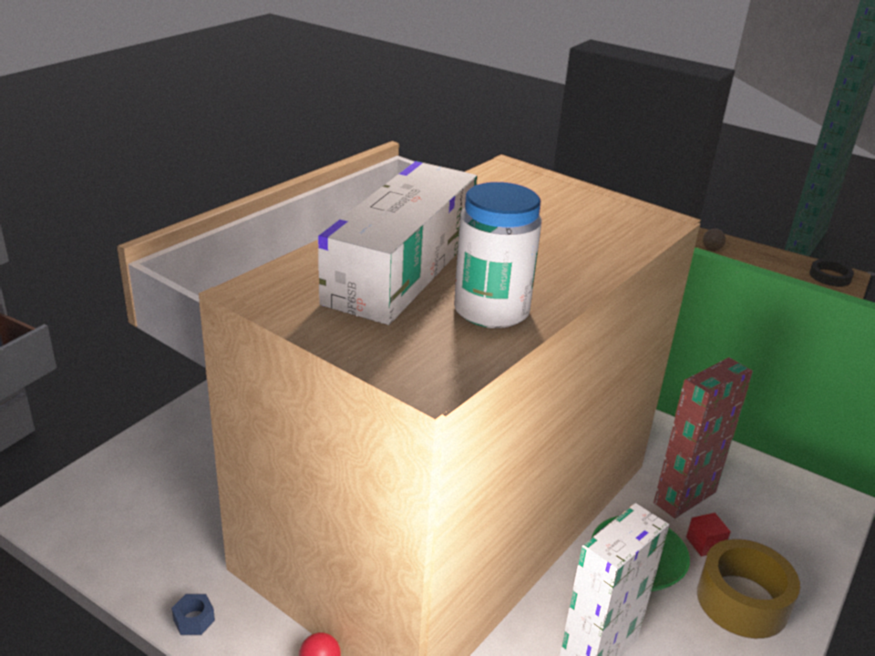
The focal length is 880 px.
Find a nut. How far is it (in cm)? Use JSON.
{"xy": [193, 622], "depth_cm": 92.2}
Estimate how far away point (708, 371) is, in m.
1.055
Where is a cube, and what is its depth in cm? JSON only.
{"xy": [706, 532], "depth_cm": 105.8}
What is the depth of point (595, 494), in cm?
107.7
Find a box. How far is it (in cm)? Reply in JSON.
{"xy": [393, 242], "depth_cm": 76.6}
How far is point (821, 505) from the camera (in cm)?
116.0
